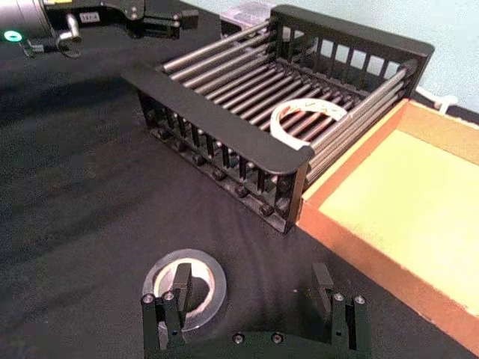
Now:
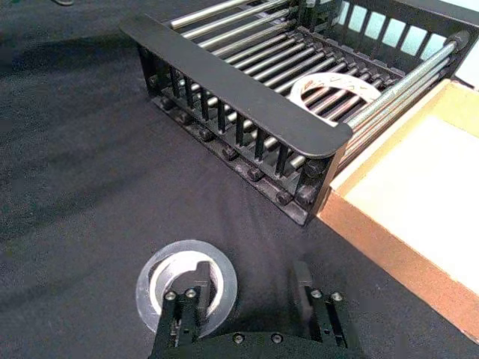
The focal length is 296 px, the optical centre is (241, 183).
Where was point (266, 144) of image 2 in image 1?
[249, 165]
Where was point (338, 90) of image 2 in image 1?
[313, 113]
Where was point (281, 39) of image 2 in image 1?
[263, 70]
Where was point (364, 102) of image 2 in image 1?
[337, 122]
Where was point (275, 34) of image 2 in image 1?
[258, 65]
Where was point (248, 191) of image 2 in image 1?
[235, 206]
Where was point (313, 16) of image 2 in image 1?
[290, 48]
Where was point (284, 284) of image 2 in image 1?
[268, 283]
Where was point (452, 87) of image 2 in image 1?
[410, 106]
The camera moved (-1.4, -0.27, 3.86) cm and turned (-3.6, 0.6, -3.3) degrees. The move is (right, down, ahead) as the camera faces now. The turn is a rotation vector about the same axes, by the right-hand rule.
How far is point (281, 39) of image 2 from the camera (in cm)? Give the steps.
Same point in image 1: (263, 70)
Lens distortion: small
With the camera's turn undone = (263, 70) rotated by (3.6, -0.6, 3.3) degrees = (268, 50)
Parallax in x = 268 − 281 = -13 px
Pixels from centre = 268 − 241 = 27 px
Depth = (focal length × move right − pixels from centre × move ahead) ÷ parallax = (296 × (-1.4) − 27 × 3.86) ÷ (-13) = (-414.4 − 104.22) ÷ (-13) = -518.62 ÷ (-13) = 39.9 cm
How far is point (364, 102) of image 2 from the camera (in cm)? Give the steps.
Same point in image 1: (337, 122)
Lens distortion: small
With the camera's turn undone = (337, 122) rotated by (3.6, -0.6, 3.3) degrees = (339, 108)
Parallax in x = 339 − 364 = -25 px
Pixels from centre = 339 − 241 = 98 px
Depth = (focal length × move right − pixels from centre × move ahead) ÷ parallax = (296 × (-1.4) − 98 × 3.86) ÷ (-25) = (-414.4 − 378.28) ÷ (-25) = -792.68 ÷ (-25) = 31.7 cm
